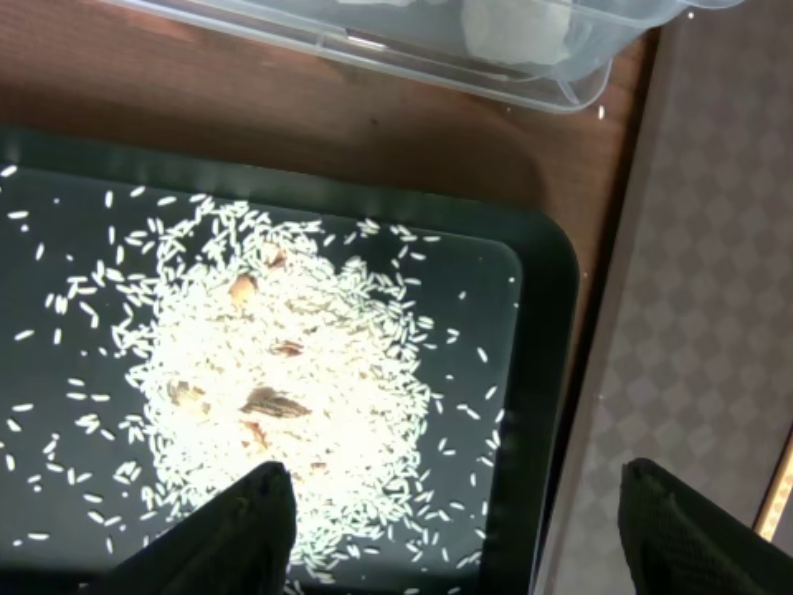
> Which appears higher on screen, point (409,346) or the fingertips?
point (409,346)
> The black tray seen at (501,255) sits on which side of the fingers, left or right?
right
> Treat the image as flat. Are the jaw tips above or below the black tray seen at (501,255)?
below
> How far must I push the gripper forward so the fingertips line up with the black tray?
approximately 146 millimetres
